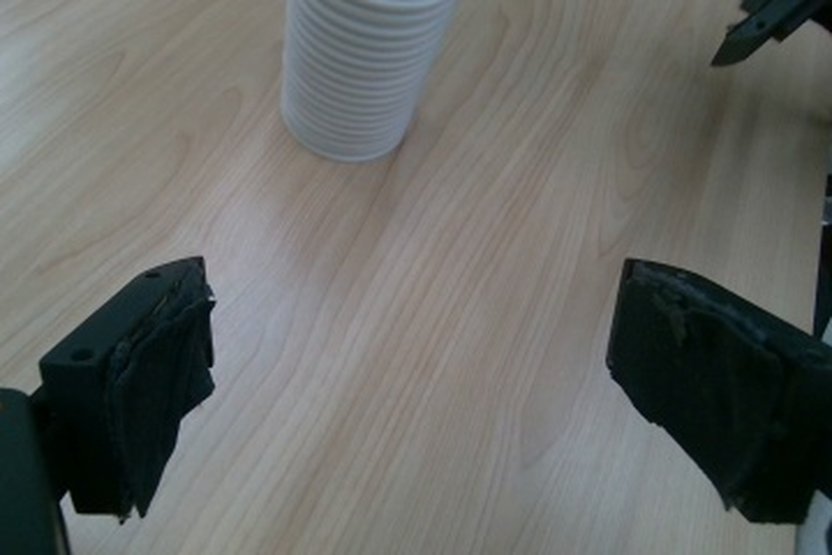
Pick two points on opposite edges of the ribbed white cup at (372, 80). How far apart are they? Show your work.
True size: about 6.8 cm
Endpoints: (285, 80), (424, 80)
Size in pixels = 424 - 285 = 139 px
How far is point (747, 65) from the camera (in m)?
0.386
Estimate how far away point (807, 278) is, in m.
0.301
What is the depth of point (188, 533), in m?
0.185
